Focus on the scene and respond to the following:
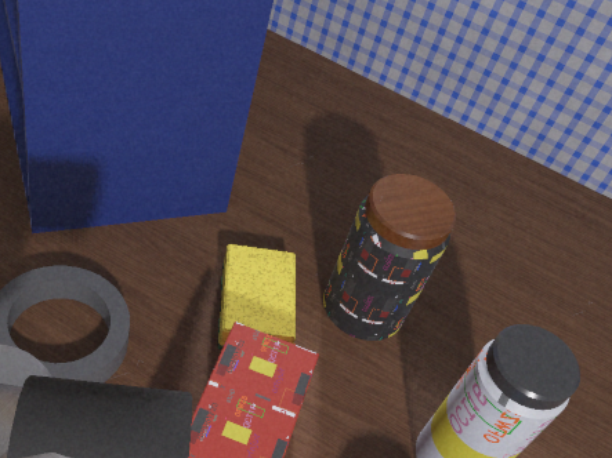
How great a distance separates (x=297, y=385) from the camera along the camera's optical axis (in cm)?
53.7

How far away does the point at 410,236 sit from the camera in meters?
0.575

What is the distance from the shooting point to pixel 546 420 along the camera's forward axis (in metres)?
0.508

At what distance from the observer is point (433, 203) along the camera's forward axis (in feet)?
1.973

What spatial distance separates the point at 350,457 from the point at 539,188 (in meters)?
0.393

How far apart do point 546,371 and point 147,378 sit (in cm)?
28.7

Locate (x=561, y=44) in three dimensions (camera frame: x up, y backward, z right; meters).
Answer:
(0.173, -0.794, 0.241)

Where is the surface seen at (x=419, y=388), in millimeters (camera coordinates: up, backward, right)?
(-130, -652, 92)

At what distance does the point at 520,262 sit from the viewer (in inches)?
30.49

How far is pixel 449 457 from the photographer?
56.3cm

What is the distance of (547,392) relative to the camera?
0.494m

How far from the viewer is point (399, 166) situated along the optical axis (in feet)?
2.716

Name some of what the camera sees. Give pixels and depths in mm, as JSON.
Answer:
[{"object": "box", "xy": [242, 435], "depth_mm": 503}]
